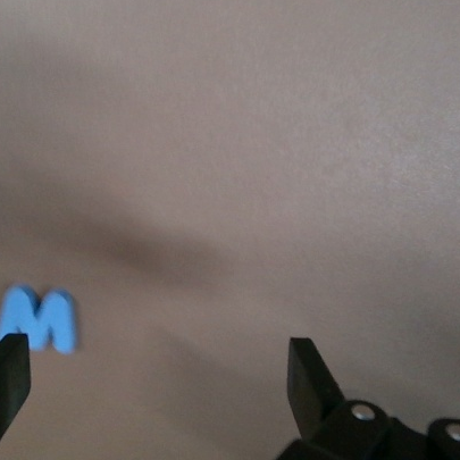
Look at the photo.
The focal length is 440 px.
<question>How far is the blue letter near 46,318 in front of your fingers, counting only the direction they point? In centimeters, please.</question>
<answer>~5.6 centimeters</answer>
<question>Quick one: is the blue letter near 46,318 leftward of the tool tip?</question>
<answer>yes</answer>
